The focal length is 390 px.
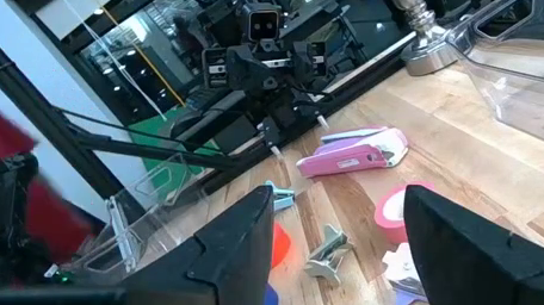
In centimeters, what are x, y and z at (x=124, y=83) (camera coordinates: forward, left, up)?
(411.9, 151.8, 71.8)

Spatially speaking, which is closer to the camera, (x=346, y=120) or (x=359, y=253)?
(x=359, y=253)

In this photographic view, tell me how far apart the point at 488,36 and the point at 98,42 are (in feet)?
13.45

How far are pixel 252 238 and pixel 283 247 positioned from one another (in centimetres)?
38.8

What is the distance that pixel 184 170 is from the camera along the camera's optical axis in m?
0.81

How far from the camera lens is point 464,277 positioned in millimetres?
72

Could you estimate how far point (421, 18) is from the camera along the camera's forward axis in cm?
63.6

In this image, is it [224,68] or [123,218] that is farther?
[123,218]

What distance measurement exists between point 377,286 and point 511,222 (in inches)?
4.82

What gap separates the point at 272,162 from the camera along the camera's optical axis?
738 mm

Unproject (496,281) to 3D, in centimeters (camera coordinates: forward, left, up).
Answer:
(6.1, -3.7, -2.1)

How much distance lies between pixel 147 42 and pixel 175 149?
11.970 feet

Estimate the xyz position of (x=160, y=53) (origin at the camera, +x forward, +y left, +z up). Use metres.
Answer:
(4.109, 1.158, 1.048)

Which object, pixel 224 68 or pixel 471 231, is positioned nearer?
pixel 471 231

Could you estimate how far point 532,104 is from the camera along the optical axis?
396mm

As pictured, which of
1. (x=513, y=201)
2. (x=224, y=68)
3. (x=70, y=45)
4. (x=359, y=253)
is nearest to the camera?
(x=513, y=201)

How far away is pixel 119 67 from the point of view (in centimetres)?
406.7

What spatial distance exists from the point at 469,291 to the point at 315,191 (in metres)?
0.47

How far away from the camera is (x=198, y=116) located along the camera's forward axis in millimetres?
1243

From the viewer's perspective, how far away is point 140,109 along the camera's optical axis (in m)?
4.20

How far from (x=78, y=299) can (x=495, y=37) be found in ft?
2.25

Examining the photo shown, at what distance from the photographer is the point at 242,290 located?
7.5 centimetres

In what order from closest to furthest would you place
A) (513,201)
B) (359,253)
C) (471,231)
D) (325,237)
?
1. (471,231)
2. (513,201)
3. (359,253)
4. (325,237)
